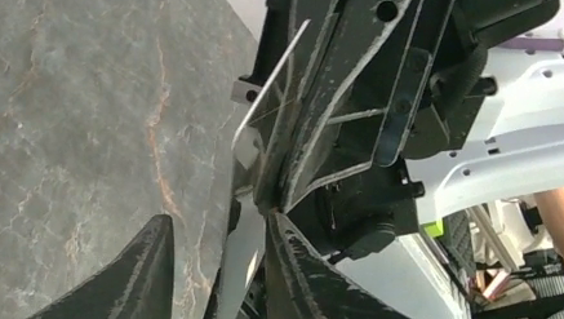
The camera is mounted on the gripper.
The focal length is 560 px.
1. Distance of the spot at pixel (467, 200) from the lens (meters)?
0.459m
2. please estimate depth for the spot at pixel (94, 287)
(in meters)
0.093m
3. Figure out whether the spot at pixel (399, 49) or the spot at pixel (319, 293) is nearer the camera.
the spot at pixel (319, 293)
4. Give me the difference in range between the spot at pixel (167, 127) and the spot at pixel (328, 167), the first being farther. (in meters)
0.257m
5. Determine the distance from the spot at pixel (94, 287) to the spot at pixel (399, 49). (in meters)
0.165m
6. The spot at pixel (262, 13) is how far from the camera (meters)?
0.717m
